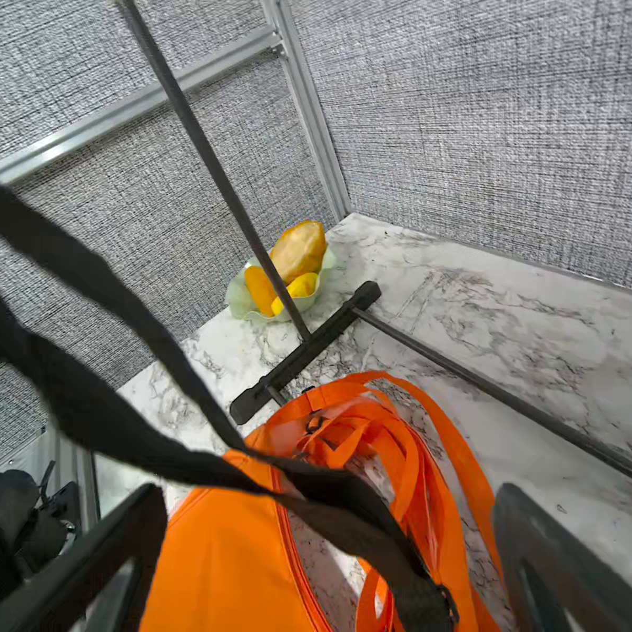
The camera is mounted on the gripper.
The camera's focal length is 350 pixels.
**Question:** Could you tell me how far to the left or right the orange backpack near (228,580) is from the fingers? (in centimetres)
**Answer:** 9.5 cm to the left

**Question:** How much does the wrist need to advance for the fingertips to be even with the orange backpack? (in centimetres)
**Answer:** 12.2 cm

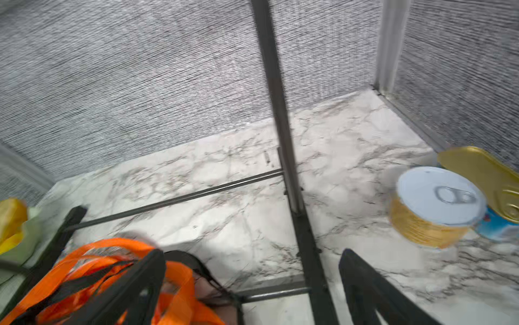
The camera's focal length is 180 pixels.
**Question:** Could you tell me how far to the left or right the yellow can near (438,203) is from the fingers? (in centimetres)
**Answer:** 21.0 cm to the right

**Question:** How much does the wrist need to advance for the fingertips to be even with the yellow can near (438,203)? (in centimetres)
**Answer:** 10.3 cm

